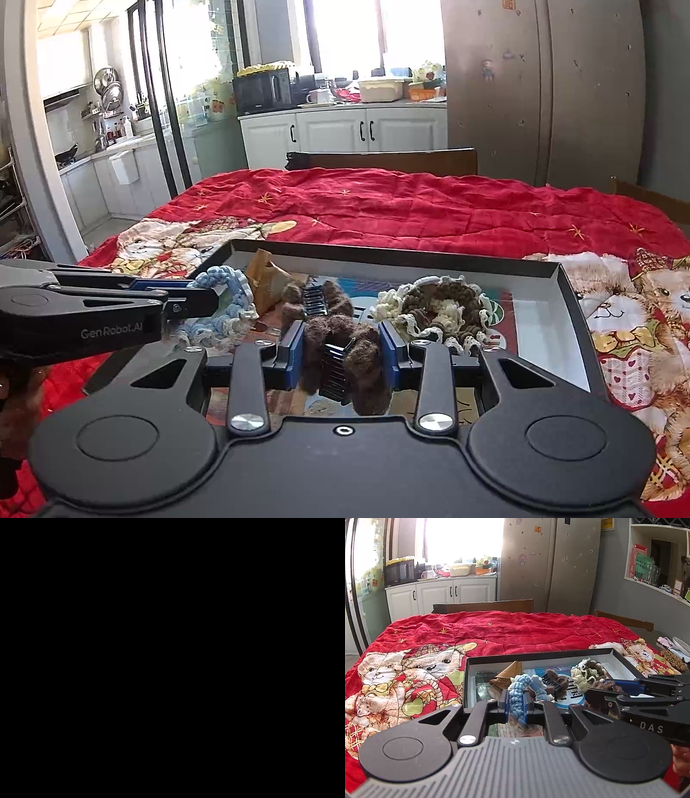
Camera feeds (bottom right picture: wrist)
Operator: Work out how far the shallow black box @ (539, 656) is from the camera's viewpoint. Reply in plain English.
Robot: Close to 0.285 metres.
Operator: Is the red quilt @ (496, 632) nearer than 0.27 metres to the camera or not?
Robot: no
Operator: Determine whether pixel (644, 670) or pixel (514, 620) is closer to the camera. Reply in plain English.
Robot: I'd say pixel (644, 670).
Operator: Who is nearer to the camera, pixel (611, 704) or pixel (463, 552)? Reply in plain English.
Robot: Pixel (611, 704) is nearer the lens.
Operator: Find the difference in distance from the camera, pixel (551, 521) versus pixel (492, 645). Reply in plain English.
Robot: 0.599 metres farther.
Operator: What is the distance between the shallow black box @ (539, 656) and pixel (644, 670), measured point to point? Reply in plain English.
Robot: 0.284 metres
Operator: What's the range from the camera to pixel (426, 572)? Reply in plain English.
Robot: The camera is 1.442 metres from pixel (426, 572).
